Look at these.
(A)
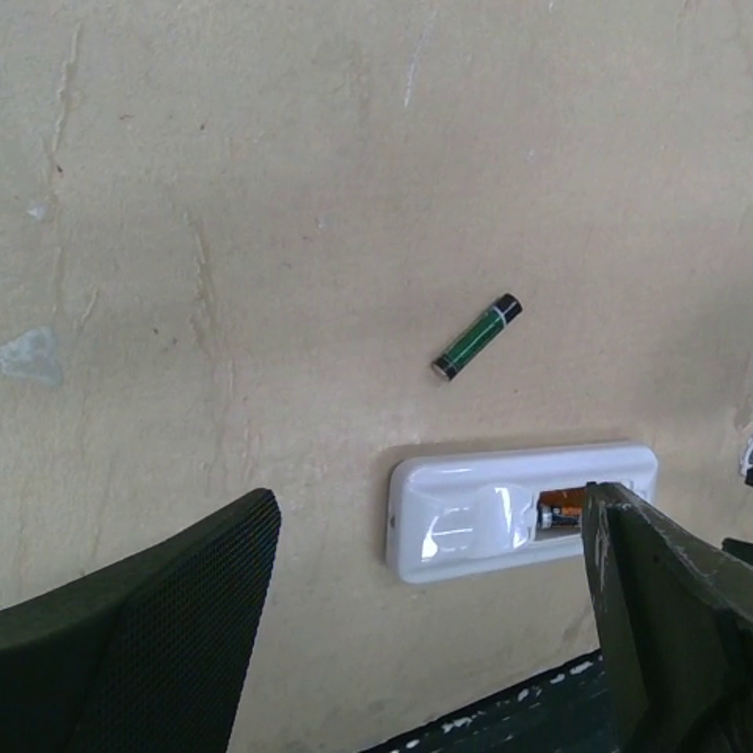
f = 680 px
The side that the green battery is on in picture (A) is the right.
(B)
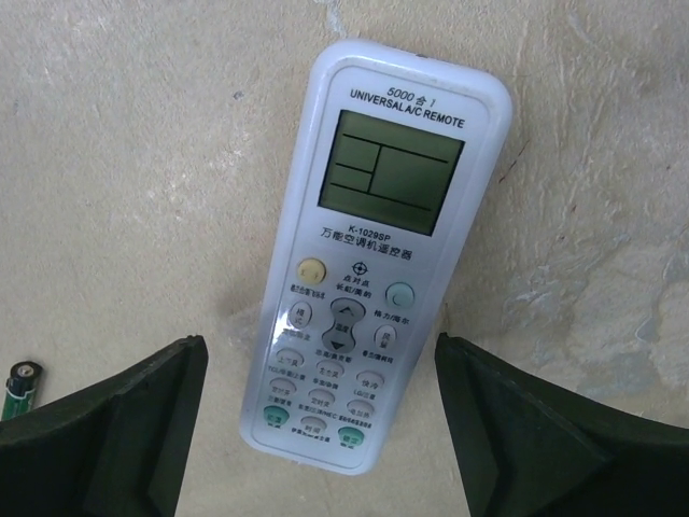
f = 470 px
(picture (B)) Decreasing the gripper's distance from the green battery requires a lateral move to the left.
